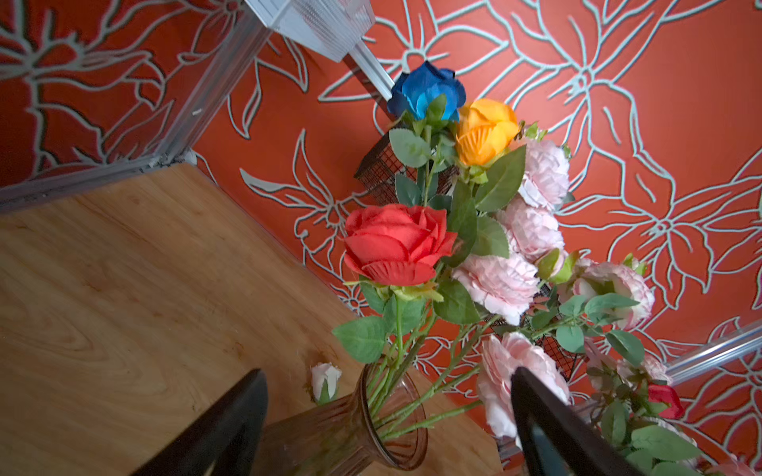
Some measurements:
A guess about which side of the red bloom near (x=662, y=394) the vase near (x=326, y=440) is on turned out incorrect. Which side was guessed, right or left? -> Right
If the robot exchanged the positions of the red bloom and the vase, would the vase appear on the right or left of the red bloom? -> Right
